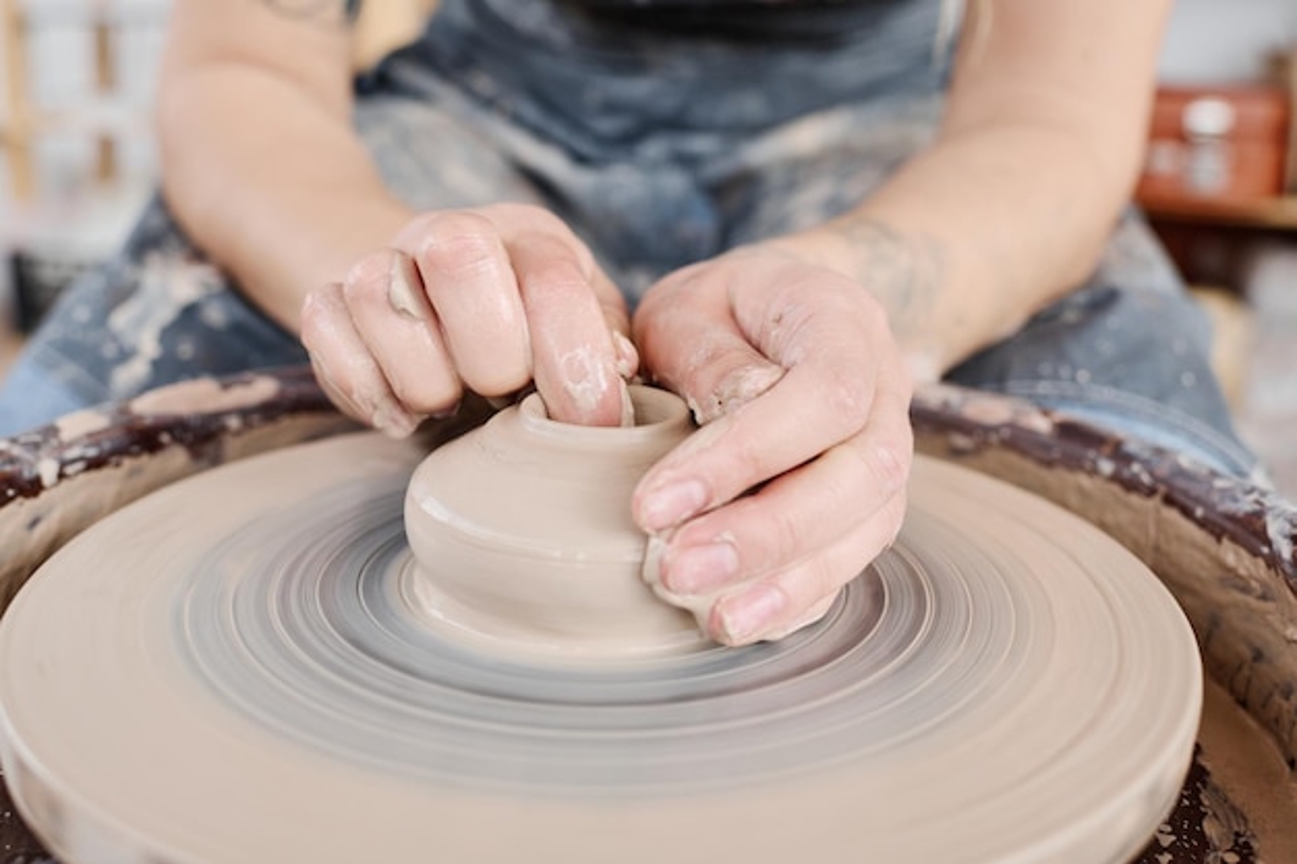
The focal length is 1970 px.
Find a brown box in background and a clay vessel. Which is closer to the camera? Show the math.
Brown box in background: at (1217, 146), depth ≈ 195.2 cm
Clay vessel: at (545, 533), depth ≈ 58.7 cm
Compare the depths: 58.7 < 195.2
Closer to the camera: clay vessel
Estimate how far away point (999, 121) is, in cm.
91.6
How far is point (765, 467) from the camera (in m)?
0.57
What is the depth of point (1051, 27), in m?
0.92
